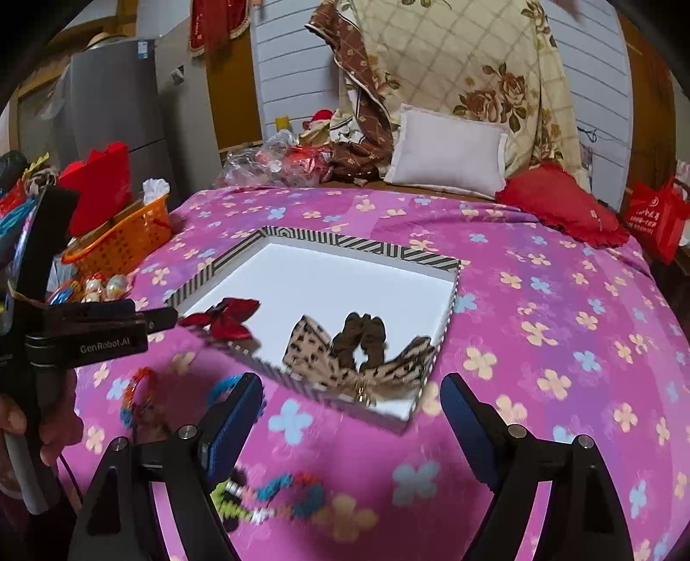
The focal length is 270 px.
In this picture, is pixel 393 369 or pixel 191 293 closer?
pixel 393 369

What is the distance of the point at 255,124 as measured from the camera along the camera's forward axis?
106.7cm

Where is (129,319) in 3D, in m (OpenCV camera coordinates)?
(-0.136, 0.008, 0.124)

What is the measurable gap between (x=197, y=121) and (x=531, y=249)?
1.76 m

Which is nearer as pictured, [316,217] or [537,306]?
[537,306]

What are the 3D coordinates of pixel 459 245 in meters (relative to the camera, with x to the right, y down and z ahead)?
(0.194, -0.105, 0.422)

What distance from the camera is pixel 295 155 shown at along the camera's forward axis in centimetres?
87.8

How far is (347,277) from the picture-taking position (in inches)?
14.23

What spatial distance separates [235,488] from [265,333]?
0.17m

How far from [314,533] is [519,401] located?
20.9 cm

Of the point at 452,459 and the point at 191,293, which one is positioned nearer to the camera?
the point at 452,459

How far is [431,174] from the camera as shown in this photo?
2.504ft

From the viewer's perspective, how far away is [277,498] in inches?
6.28

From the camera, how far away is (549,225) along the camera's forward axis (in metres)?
0.48

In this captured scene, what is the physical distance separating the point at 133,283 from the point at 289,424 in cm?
45.5

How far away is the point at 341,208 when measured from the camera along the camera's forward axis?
1.888ft

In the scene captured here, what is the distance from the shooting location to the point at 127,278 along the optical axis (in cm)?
40.5

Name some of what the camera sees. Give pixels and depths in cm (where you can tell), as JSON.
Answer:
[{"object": "cream quilt", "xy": [466, 65]}, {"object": "grey refrigerator", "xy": [117, 99]}, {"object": "white slatted wall", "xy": [293, 74]}, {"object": "pale cushion", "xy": [449, 156], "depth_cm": 73.8}, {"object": "pink-purple sheet", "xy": [539, 311], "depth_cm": 28.7}, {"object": "red frilled cushion", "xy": [561, 207], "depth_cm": 48.7}]
